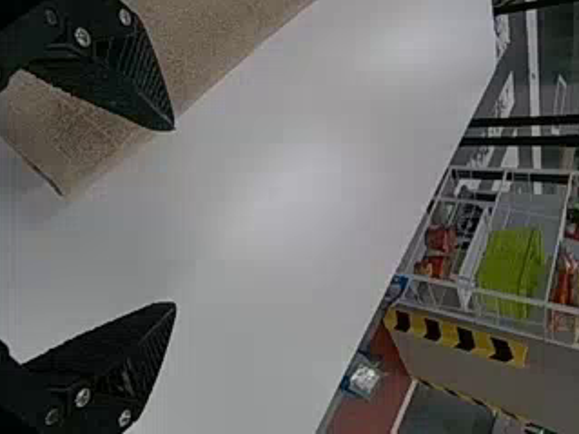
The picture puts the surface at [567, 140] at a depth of 210 cm.
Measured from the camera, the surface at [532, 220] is 200 cm away.
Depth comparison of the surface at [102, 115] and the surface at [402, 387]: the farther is the surface at [402, 387].
